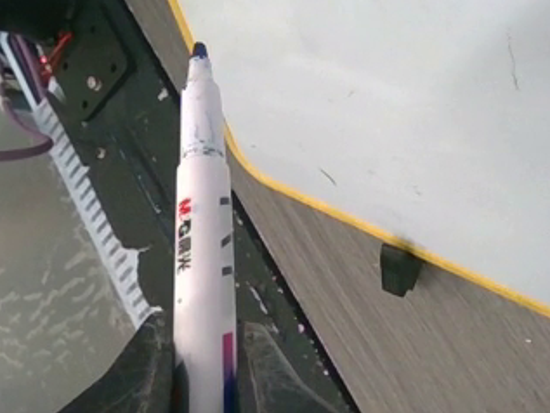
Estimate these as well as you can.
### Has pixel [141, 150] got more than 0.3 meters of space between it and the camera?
yes

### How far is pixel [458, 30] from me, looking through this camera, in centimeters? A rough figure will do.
about 27 centimeters

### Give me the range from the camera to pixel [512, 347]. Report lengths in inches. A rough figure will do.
about 15 inches

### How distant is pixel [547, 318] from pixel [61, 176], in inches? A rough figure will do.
about 15 inches

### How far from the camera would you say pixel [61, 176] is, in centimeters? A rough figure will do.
about 60 centimeters

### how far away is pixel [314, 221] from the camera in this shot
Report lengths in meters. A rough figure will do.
about 0.46 meters

